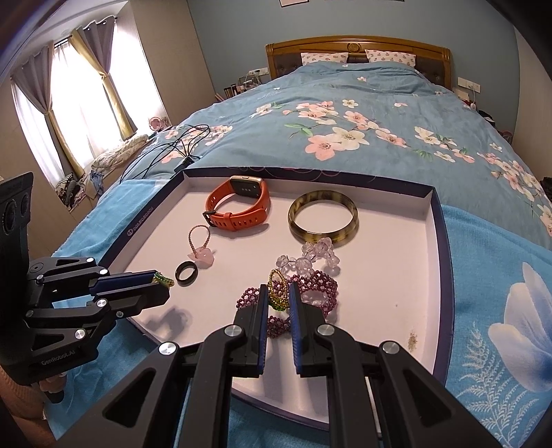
Which of the point at (441,304) and the point at (278,411) is at the front, depth-wise?
[A] the point at (441,304)
[B] the point at (278,411)
B
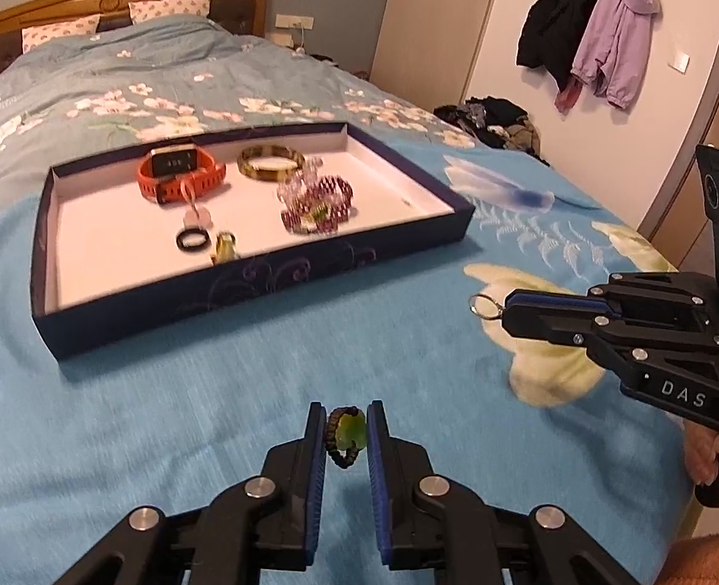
Which of the point at (407,449) and the point at (423,343) is at the front, depth-wise?
[A] the point at (407,449)
[B] the point at (423,343)
A
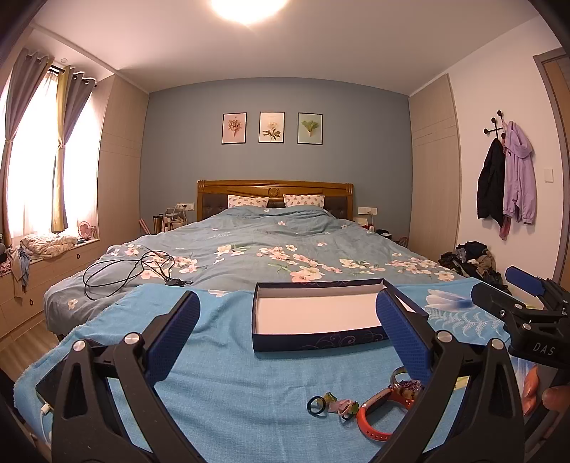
Which of the point at (450,109) and the point at (398,131) is at the front, depth-wise?
[A] the point at (398,131)
[B] the point at (450,109)
B
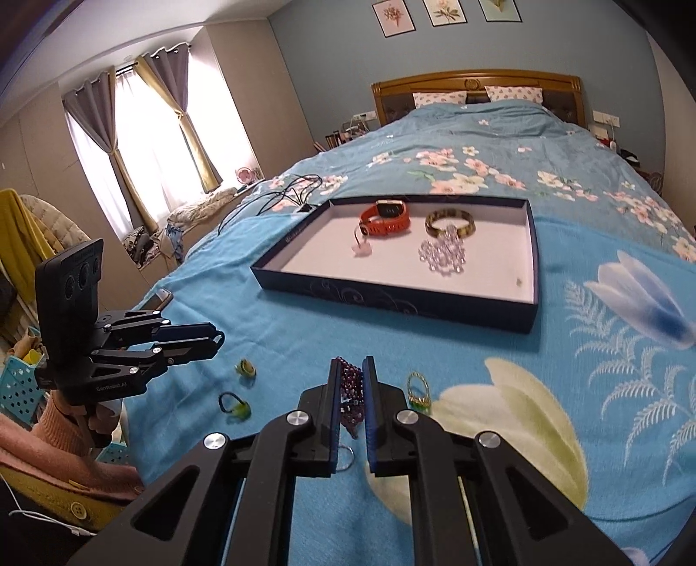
Which of the point at (214,411) and the point at (179,305) is at the front, depth-wise?
[A] the point at (214,411)
[B] the point at (179,305)
A
